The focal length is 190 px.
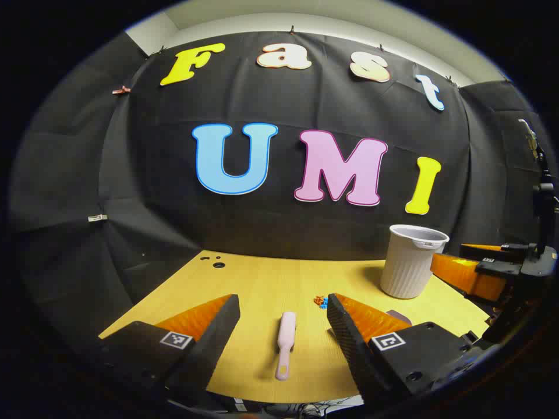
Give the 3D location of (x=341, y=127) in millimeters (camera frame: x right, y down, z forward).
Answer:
(246, -374, 647)

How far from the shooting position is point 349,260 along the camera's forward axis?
80.7 cm

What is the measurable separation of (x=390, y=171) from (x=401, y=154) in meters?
0.113

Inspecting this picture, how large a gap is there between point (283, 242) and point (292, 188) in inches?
10.50

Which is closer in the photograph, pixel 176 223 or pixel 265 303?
pixel 265 303

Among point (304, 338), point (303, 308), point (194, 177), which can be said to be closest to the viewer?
point (304, 338)

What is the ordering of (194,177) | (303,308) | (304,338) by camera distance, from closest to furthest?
(304,338)
(303,308)
(194,177)

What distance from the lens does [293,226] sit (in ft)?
2.511

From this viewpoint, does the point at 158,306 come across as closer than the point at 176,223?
Yes

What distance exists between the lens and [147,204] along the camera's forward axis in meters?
0.716

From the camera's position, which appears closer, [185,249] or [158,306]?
[158,306]

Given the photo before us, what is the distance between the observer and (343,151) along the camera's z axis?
671 millimetres

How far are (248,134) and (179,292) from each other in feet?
2.255

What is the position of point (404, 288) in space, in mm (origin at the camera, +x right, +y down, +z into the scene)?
(413, 293, 461)

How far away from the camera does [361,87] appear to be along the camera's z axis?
593 millimetres

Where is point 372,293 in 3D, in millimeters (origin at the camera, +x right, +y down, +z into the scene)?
(326, 331, 534)

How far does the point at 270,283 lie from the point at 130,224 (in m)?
0.682

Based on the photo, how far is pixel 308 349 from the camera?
0.303 meters

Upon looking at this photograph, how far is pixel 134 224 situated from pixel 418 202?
1.331 meters

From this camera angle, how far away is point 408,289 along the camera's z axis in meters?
0.453

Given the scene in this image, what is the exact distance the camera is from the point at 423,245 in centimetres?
41.3

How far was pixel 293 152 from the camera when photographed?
0.684 meters

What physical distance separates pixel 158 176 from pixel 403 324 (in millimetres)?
900
